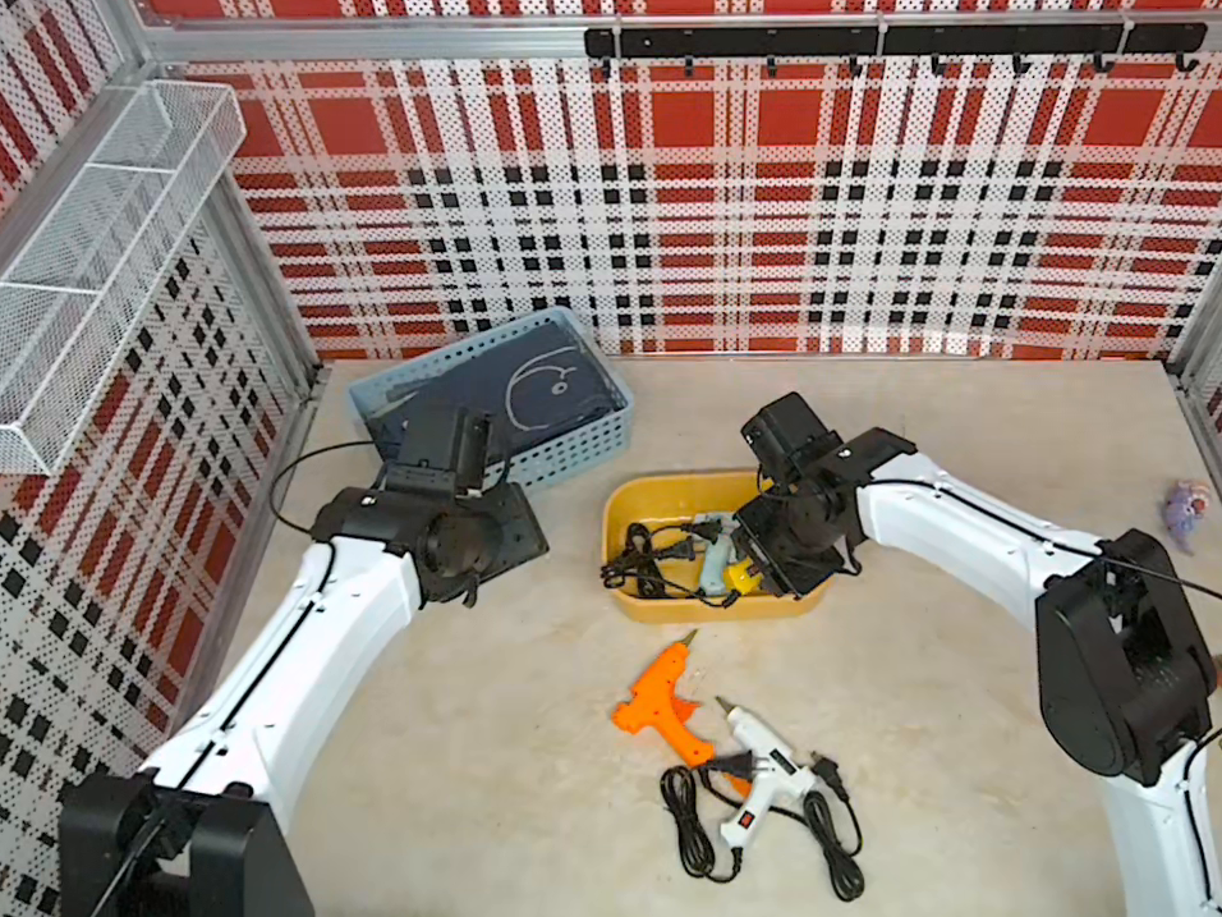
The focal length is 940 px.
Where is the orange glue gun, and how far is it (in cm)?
(653, 702), 92.6 cm
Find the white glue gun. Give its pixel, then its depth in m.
(779, 773), 0.870 m
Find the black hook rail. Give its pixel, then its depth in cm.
(1101, 39), 89.7 cm
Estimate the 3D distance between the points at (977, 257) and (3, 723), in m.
1.103
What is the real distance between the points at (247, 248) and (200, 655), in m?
0.465
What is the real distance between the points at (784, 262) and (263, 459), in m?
0.713
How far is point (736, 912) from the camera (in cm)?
81.7
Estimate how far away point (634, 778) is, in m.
0.892
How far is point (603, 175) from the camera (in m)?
1.075
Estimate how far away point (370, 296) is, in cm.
120.9
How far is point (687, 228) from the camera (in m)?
1.135
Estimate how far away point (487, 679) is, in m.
0.952
